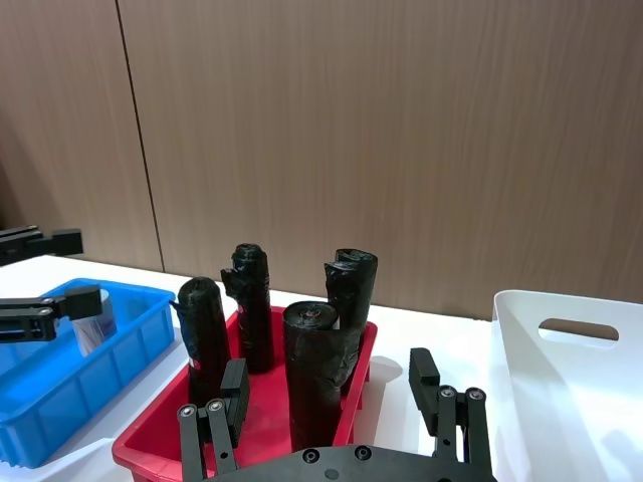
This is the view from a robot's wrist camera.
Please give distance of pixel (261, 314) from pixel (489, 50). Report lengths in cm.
41.7

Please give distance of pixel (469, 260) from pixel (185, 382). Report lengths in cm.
41.1

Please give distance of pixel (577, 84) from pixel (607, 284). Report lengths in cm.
26.4

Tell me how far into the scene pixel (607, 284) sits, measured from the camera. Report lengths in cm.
52.4

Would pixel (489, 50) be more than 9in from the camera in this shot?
Yes.

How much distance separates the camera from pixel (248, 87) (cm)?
58.5

